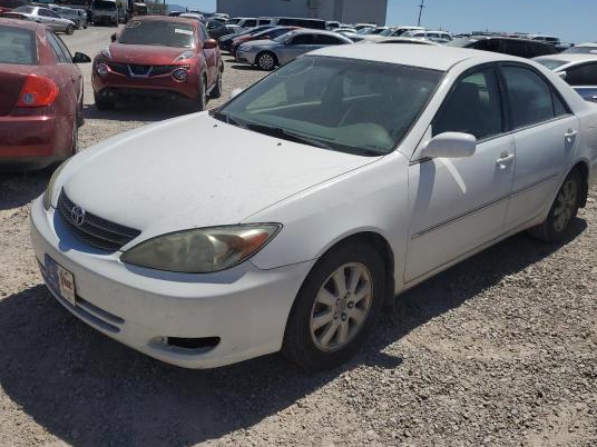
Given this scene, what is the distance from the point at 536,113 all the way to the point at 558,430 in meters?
2.39

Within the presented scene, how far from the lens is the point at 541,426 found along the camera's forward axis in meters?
2.68

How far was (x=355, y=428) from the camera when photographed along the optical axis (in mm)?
2602

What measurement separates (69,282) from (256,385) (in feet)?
3.28

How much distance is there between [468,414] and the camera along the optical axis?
2736 millimetres

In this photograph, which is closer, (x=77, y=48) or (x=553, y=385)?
(x=553, y=385)

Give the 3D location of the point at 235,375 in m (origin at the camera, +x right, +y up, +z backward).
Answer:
(-0.31, -0.76, -2.92)

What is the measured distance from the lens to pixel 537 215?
171 inches

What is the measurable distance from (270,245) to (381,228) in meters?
0.67

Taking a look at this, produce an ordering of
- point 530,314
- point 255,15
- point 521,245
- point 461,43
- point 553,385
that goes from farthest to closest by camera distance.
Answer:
1. point 255,15
2. point 461,43
3. point 521,245
4. point 530,314
5. point 553,385

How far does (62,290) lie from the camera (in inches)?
110

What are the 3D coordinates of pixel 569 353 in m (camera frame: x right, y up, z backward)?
(1.55, -0.74, -3.29)

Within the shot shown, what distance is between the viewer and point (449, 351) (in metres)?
3.23

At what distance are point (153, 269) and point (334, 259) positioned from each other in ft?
2.67

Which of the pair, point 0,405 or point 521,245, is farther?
point 521,245

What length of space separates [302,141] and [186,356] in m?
1.37

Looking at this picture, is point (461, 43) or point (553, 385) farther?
point (461, 43)

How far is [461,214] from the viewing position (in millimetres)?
3411

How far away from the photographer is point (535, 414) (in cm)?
276

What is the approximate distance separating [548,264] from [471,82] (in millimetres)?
1697

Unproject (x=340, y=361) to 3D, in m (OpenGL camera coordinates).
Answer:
(0.21, -0.71, -2.98)

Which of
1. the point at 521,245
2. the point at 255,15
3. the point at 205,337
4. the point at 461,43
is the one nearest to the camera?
the point at 205,337

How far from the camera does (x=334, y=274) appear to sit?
2.77 metres
